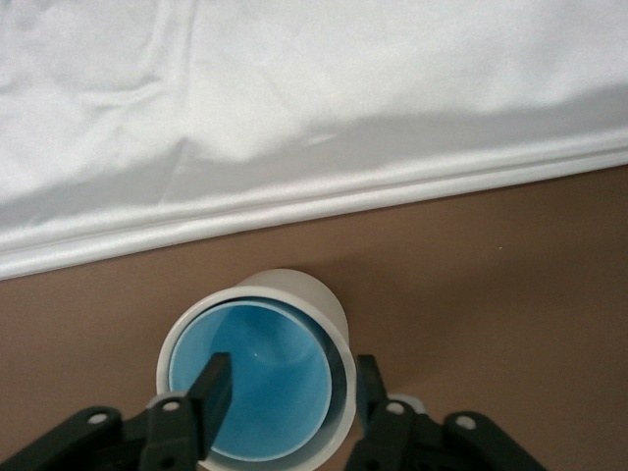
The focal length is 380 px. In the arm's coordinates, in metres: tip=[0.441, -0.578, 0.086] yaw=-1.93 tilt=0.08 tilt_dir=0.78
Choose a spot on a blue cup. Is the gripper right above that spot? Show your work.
Blue cup: pixel (276, 345)
Where the gripper would land: (310, 330)
Error right in the image ≈ -0.023 m
Error up in the image ≈ -0.011 m
Image right, in the arm's axes = (cos(yaw), sin(yaw)) = (cos(-1.93), sin(-1.93)) = (-0.352, -0.936)
Image up, in the arm's axes = (-sin(yaw), cos(yaw)) = (0.936, -0.352)
Move = error right × image right + error up × image up = -0.023 × (-0.352, -0.936) + (-0.011) × (0.936, -0.352) = (-0.002, 0.025) m
Target = tip + move = (0.441, -0.578) + (-0.002, 0.025) = (0.439, -0.553) m
Length of the move = √((-0.002)² + 0.025²) = 0.025 m
Lined up (within 0.02 m)? 0.025 ≥ 0.02, so no
